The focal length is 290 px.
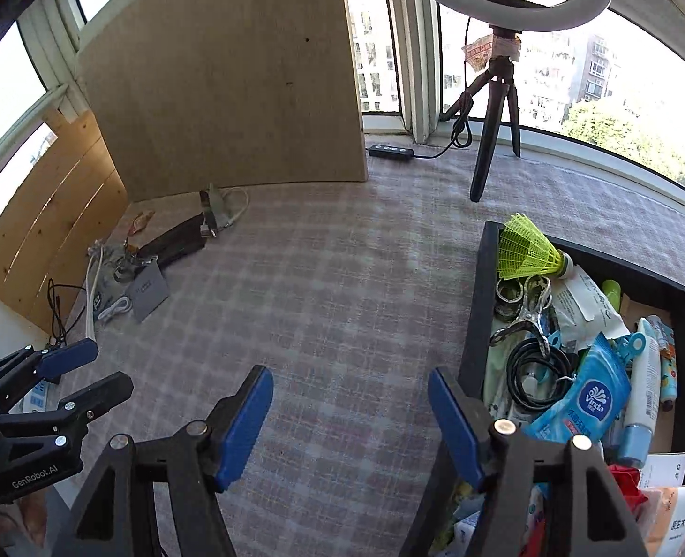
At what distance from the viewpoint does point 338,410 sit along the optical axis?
226 mm

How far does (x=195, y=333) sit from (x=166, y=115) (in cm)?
34.9

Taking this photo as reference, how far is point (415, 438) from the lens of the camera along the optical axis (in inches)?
7.89

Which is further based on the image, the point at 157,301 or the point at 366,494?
the point at 157,301

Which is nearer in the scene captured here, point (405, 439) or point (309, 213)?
point (405, 439)

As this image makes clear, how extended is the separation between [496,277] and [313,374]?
18.2 cm

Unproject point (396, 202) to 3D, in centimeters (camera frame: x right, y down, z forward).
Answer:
(6.6, -9.4, 34.0)

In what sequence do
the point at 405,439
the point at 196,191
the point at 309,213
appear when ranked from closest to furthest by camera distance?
the point at 405,439, the point at 309,213, the point at 196,191

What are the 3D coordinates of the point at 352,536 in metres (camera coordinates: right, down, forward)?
(0.006, 0.205, 0.163)

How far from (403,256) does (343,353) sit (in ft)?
0.384

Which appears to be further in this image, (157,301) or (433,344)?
(157,301)

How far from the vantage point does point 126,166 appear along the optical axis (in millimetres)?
440

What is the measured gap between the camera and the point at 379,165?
38.6cm

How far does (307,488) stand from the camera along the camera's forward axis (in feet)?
0.630

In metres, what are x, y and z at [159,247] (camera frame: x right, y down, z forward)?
(-0.280, -0.052, 0.377)

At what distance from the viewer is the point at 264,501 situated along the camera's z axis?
0.189m

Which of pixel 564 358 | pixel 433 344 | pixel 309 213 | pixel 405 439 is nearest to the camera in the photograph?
pixel 564 358

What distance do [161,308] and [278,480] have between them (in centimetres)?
26.3

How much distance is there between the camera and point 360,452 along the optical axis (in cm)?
20.3

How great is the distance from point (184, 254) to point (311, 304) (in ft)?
0.713

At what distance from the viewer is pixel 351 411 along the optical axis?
0.733 feet

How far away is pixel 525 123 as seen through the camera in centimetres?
35.9

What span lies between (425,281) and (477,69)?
0.840 ft
